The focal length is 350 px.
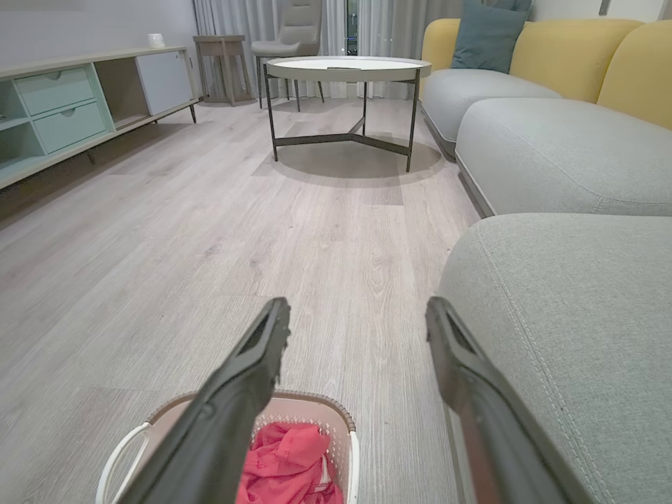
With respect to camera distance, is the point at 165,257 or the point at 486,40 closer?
the point at 165,257

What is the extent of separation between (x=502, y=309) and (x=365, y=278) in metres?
0.615

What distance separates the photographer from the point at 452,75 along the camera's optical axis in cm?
211.3

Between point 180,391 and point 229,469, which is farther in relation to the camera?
point 180,391

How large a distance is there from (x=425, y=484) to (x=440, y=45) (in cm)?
309.6

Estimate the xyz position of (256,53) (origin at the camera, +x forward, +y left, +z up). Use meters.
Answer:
(3.117, 0.712, 1.782)

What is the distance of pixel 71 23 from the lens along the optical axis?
2.154 m

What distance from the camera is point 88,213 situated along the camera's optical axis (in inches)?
57.12

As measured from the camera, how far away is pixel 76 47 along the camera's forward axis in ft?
7.177

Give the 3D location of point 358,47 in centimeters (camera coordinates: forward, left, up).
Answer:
(381.5, -25.3, 227.5)

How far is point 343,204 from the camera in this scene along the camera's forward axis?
143.2 cm

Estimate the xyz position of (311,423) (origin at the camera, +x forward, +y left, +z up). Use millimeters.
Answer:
(517, 36, -256)

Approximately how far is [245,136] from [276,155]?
0.630 meters

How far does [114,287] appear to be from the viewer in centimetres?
101.5

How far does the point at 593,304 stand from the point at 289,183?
4.692 feet

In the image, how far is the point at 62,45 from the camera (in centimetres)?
208.8

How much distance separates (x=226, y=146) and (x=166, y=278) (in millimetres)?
1403

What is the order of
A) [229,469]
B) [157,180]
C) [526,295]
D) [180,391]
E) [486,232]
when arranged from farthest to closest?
[157,180] > [180,391] > [486,232] > [526,295] > [229,469]

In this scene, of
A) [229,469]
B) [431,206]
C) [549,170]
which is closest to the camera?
[229,469]

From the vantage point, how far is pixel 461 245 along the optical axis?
22.63 inches

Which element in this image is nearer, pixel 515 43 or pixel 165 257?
pixel 165 257

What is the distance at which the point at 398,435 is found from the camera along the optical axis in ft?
1.998
